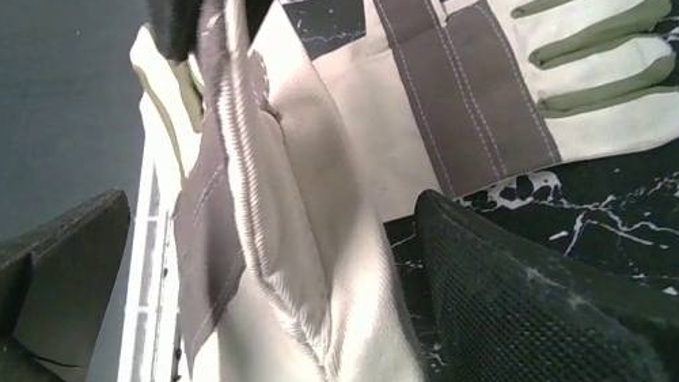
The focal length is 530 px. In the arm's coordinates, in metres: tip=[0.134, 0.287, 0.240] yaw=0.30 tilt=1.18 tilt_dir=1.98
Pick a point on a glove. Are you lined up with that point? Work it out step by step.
Glove: at (526, 74)
Spot straight below the gripper: (271, 201)
Error right in the picture ≈ 0.113 m
Error up in the picture ≈ 0.116 m
Picture right, in the arm's axes = (cos(yaw), sin(yaw)) = (cos(0.30), sin(0.30)) = (0.955, 0.296)
Picture up, in the arm's axes = (-sin(yaw), cos(yaw)) = (-0.296, 0.955)
Move = error right * picture right + error up * picture up = 0.113 * (0.955, 0.296) + 0.116 * (-0.296, 0.955) = (0.074, 0.144) m
New position = tip + move = (0.134, 0.287) + (0.074, 0.144) = (0.208, 0.431) m
Distance to move = sqrt(0.074^2 + 0.144^2) = 0.162 m
Lined up (within 0.02 m)? 0.162 >= 0.02, so no
